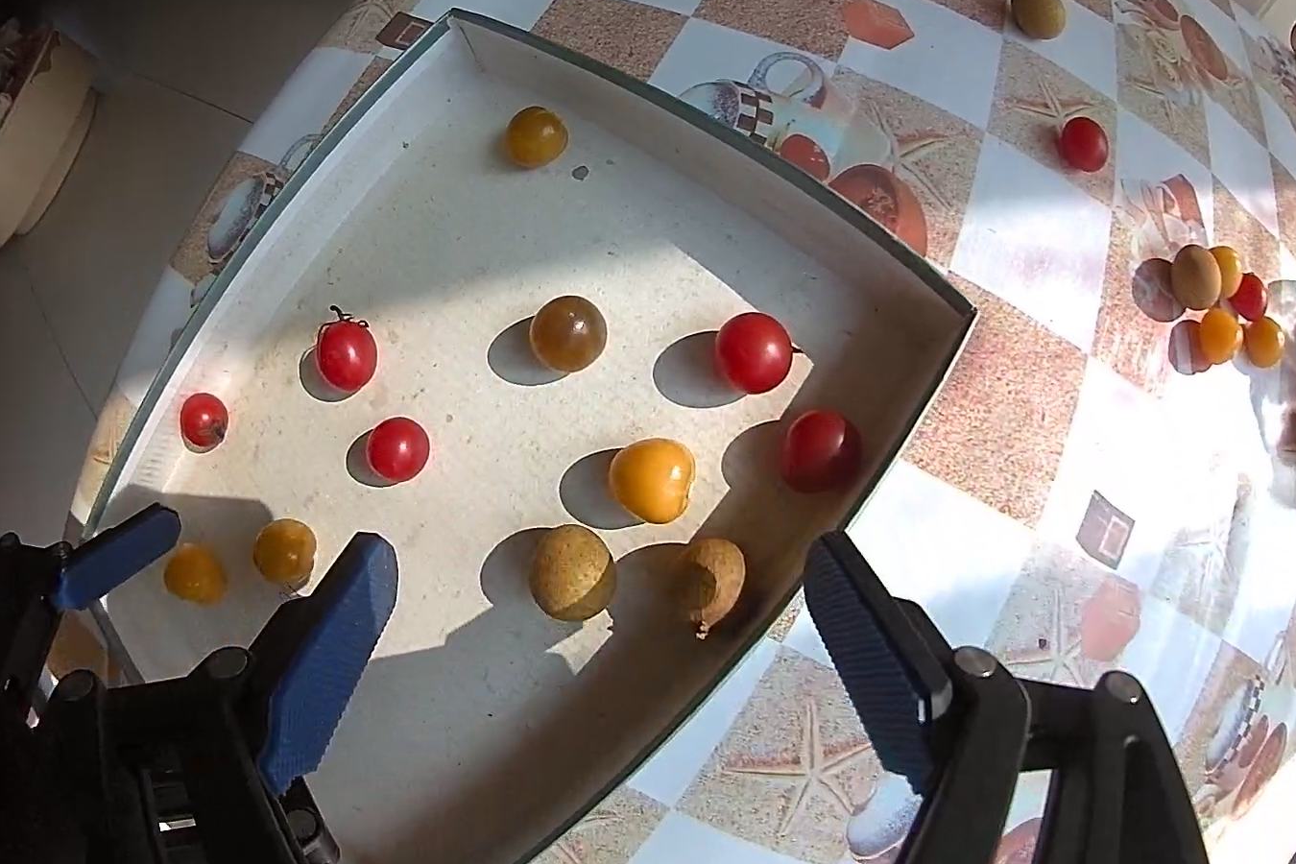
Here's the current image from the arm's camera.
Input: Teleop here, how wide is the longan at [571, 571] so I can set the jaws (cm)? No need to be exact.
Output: 2
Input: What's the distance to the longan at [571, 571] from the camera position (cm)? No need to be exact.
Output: 15
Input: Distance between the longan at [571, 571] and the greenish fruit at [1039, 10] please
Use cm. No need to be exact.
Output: 29
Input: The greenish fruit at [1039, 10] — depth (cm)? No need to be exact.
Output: 16
